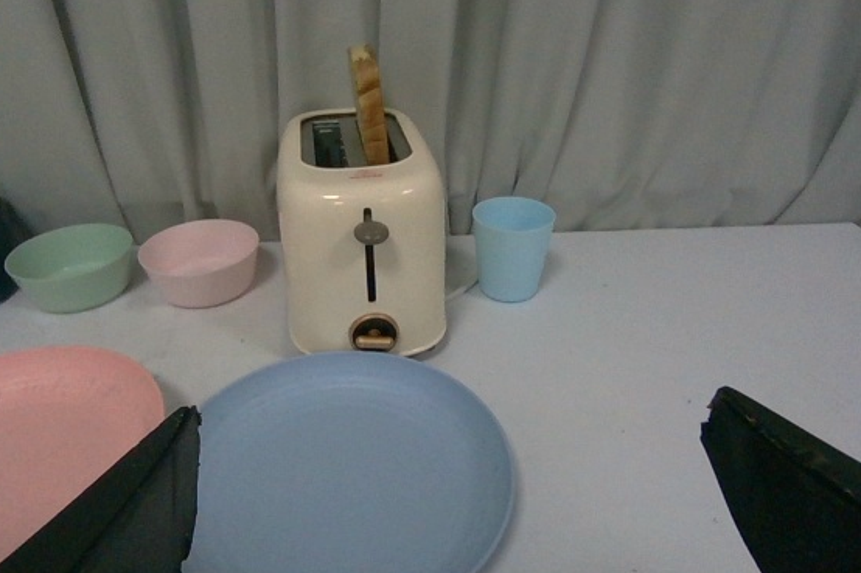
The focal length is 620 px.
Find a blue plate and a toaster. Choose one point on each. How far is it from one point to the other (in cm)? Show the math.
Blue plate: pixel (356, 482), depth: about 41.3 cm
Toaster: pixel (361, 225), depth: about 43.7 cm
Offset across the image: about 17.3 cm
Depth offset = 43.7 - 41.3 = 2.4 cm
Total distance = sqrt(offset across the image^2 + depth offset^2) = sqrt(17.3^2 + 2.4^2) = 17.5 cm
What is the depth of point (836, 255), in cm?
66.4
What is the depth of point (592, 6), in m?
0.565
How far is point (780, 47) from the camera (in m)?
0.603
